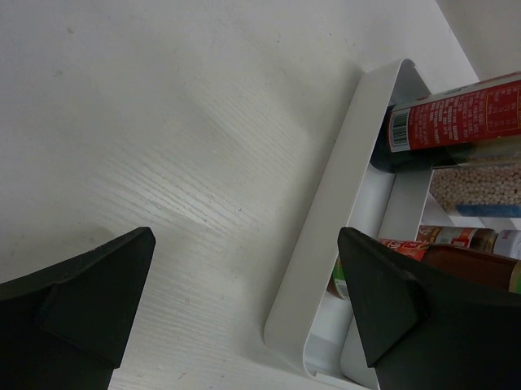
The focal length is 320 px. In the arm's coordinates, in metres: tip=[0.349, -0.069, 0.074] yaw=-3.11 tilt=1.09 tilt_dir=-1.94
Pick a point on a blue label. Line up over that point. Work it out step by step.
Blue label: pixel (467, 210)
Where the gripper would land: (188, 232)
Error right in the image: about 0.262 m
Error up in the image: about 0.016 m
Image right, in the arm's axes = (cos(yaw), sin(yaw)) = (cos(-3.11), sin(-3.11)) = (-1.000, -0.032)
Image up, in the arm's axes = (-sin(yaw), cos(yaw)) = (0.032, -1.000)
Move = error right * image right + error up * image up = 0.262 * (-1.000, -0.032) + 0.016 * (0.032, -1.000) = (-0.261, -0.024) m
Target = tip + move = (0.349, -0.069) + (-0.261, -0.024) = (0.088, -0.093) m
Length of the move = sqrt((-0.261)^2 + (-0.024)^2) = 0.262 m
Already lined up (within 0.02 m)? 0.262 >= 0.02, so no
